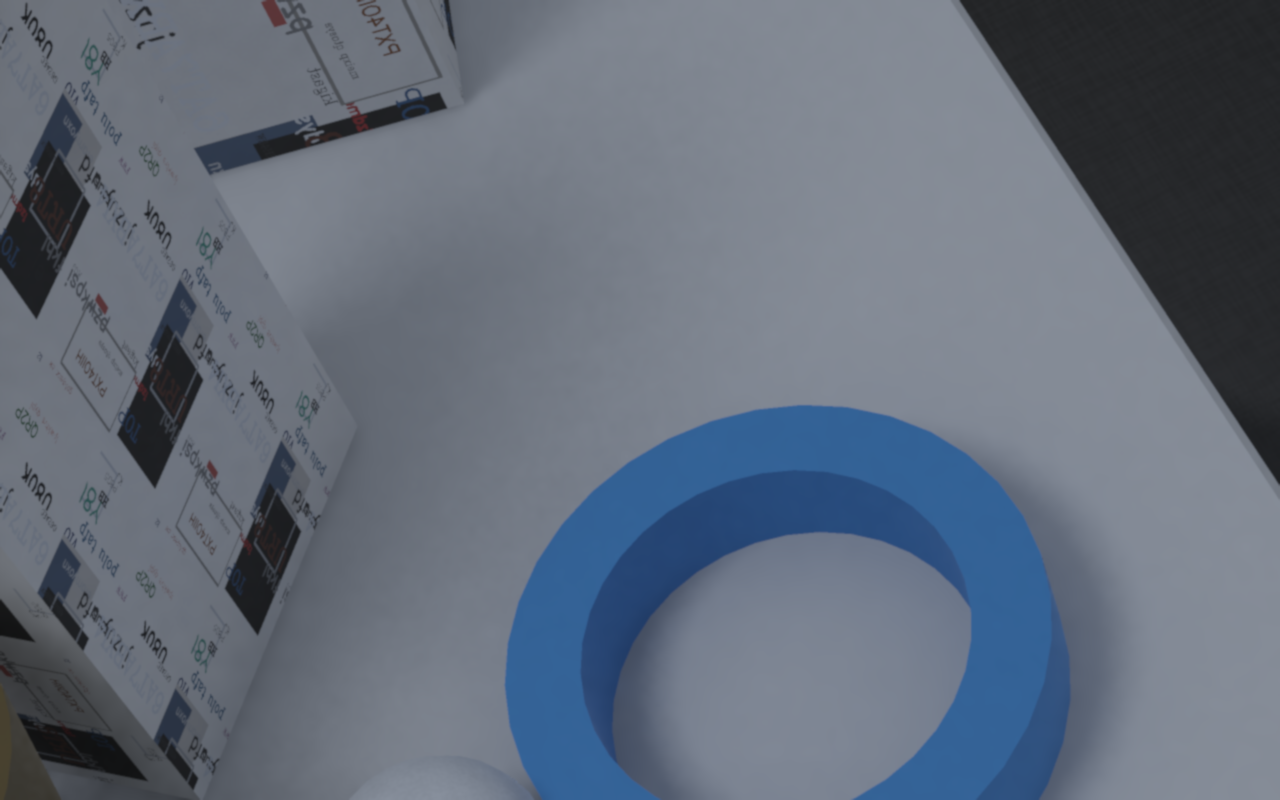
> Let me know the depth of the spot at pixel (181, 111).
30.1 in
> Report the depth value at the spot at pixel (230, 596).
27.2 in
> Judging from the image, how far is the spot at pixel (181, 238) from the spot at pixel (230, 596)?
3.1 in
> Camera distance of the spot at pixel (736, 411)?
28.1 in
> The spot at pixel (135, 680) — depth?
26.0 in
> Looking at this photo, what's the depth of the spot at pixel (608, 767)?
25.4 in
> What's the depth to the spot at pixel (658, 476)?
26.7 in
